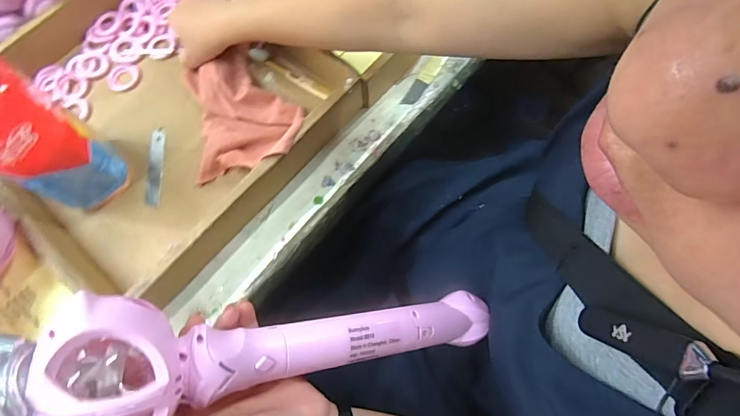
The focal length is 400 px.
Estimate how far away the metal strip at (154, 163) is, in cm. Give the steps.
Edge pixels: (158, 129), (152, 207)
True size ≈ 9.2 cm
Size in the image = √((158 − 152)² + (207 − 129)²) = 78 px
Depth = focal length × true size / size in the image = 400 × 9.2 / 78 = 47.2 cm
